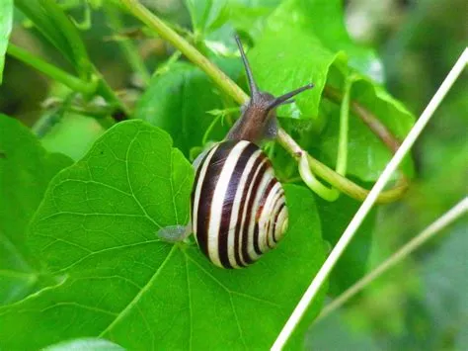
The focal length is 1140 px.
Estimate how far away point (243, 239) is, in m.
0.173
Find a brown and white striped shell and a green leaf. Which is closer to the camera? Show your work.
Brown and white striped shell: pixel (237, 205), depth ≈ 17.6 cm
Green leaf: pixel (182, 105), depth ≈ 19.6 cm
Compare the depths: 17.6 < 19.6
Closer: brown and white striped shell
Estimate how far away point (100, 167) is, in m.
0.162
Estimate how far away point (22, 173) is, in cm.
18.3
